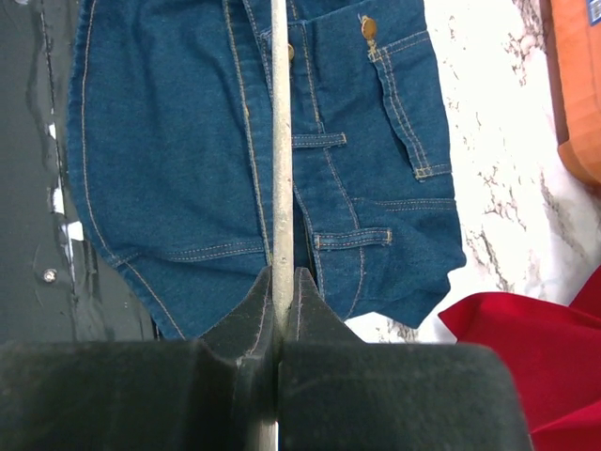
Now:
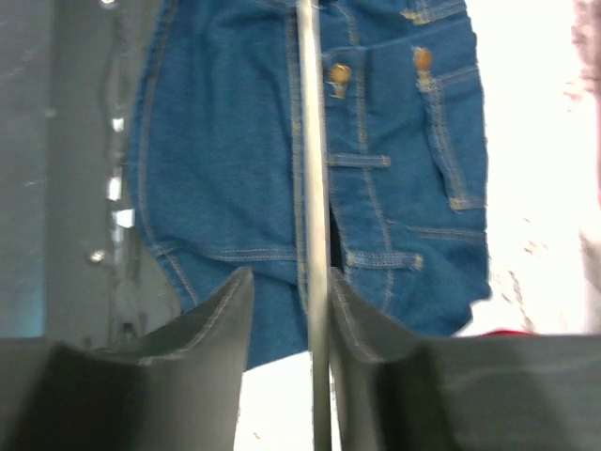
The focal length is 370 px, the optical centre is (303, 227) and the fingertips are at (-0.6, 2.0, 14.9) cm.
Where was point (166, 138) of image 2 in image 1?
[108, 140]
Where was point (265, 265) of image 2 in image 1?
[232, 260]
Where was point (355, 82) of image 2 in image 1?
[303, 58]
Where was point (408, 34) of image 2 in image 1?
[351, 3]
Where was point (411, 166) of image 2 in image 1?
[371, 140]
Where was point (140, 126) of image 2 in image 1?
[77, 129]
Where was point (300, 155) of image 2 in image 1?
[255, 142]
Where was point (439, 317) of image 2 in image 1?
[416, 289]
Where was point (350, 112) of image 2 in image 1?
[302, 91]
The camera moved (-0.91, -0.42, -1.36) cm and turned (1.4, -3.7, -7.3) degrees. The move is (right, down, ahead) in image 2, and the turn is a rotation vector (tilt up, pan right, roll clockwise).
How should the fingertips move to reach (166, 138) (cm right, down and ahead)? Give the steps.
In image 1: (108, 140)
Lens distortion: small
Corrected for the turn = (108, 140) rotated by (-1.4, 3.7, 7.3) degrees = (150, 130)
Disparity in x = 150 − 166 = -16 px
Pixels from centre = 150 − 303 = -153 px
Depth = (focal length × move right − pixels from centre × move ahead) / disparity = (370 × (-0.91) − (-153) × (-1.36)) / (-16) = (-336.7 − 208.08) / (-16) = -544.78 / (-16) = 34.0 cm
Right of the camera = (x − centre x) × depth / focal length = (166 − 303) × 34.0 / 370 = -12.6 cm
Down from the camera = (y − centre y) × depth / focal length = (138 − 227) × 34.0 / 370 = -8.2 cm
Offset = (right, down, depth) − fingertips = (-12.6, -8.2, 34.0) − (-0.6, 2.0, 14.9) = (-12.0, -10.2, 19.1) cm
Between the fingers? no
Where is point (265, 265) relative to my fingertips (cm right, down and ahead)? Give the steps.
In image 1: (232, 260)
Lens distortion: small
Corrected for the turn = (232, 260) rotated by (-1.4, 3.7, 7.3) degrees = (252, 261)
Disparity in x = 252 − 265 = -13 px
Pixels from centre = 252 − 303 = -51 px
Depth = (focal length × move right − pixels from centre × move ahead) / disparity = (370 × (-0.91) − (-51) × (-1.36)) / (-13) = (-336.7 − 69.36) / (-13) = -406.06 / (-13) = 31.2 cm
Right of the camera = (x − centre x) × depth / focal length = (265 − 303) × 31.2 / 370 = -3.2 cm
Down from the camera = (y − centre y) × depth / focal length = (265 − 227) × 31.2 / 370 = 3.2 cm
Offset = (right, down, depth) − fingertips = (-3.2, 3.2, 31.2) − (-0.6, 2.0, 14.9) = (-2.6, 1.2, 16.3) cm
Between the fingers? no
